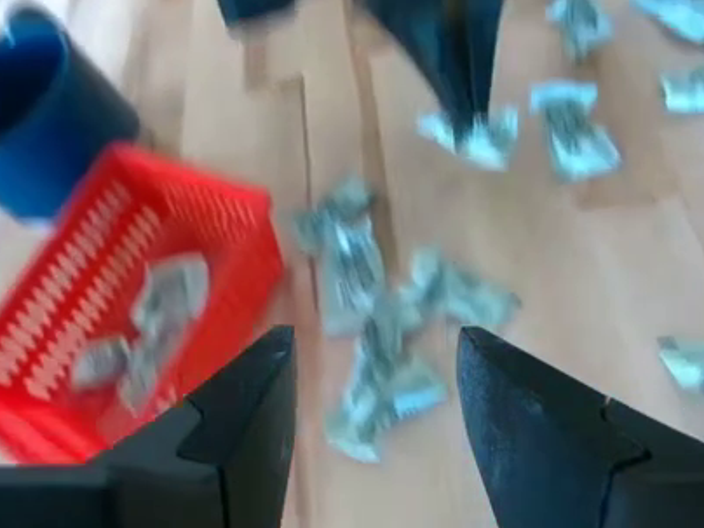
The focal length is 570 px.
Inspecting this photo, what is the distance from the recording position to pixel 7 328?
27.2 cm

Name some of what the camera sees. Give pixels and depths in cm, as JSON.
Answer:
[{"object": "table", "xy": [567, 265], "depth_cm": 26.0}]

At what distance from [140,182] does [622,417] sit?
29.0 cm

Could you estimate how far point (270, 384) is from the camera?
0.261 ft

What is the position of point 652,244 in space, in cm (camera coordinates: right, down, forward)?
(13.2, -0.9, 25.3)

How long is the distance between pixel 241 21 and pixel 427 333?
0.509 ft

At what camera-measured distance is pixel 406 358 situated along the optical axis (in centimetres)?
26.0

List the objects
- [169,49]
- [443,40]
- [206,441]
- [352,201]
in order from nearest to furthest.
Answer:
[206,441] → [443,40] → [352,201] → [169,49]

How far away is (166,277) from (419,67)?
6.63 inches

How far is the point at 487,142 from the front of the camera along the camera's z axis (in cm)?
30.1

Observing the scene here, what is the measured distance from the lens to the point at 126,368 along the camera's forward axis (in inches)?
11.42

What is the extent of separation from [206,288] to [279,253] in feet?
0.160

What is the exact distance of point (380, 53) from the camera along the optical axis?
0.351 meters

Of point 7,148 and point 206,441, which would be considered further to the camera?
point 7,148

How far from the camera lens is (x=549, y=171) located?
283 millimetres

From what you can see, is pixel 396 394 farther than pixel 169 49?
No

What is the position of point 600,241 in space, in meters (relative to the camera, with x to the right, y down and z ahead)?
(0.112, -0.010, 0.260)

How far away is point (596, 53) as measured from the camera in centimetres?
30.6
